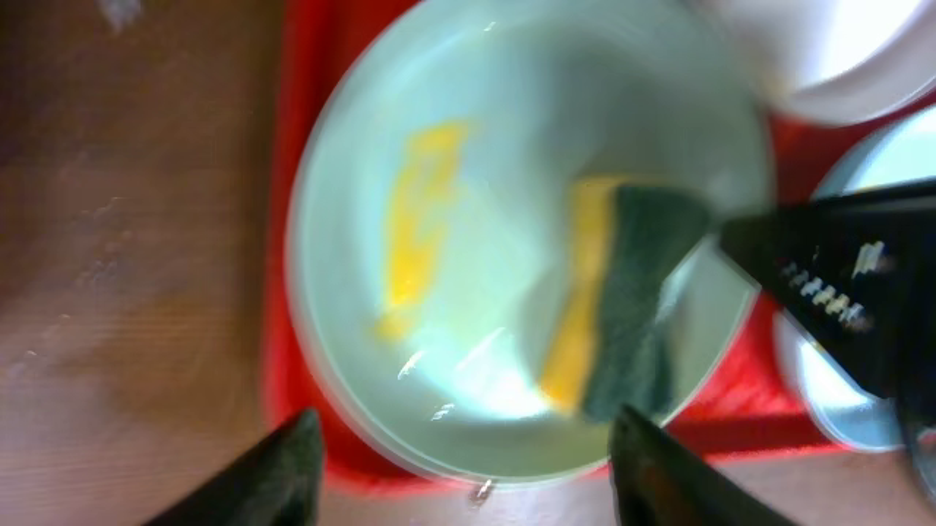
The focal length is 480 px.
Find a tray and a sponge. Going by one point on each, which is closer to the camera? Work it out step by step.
Tray: at (742, 421), depth: about 24.9 cm
Sponge: at (641, 224), depth: about 16.6 cm
Comparison: 16.6 < 24.9
Answer: sponge
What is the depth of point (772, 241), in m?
0.185
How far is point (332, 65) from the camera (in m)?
0.150
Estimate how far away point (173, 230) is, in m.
0.149
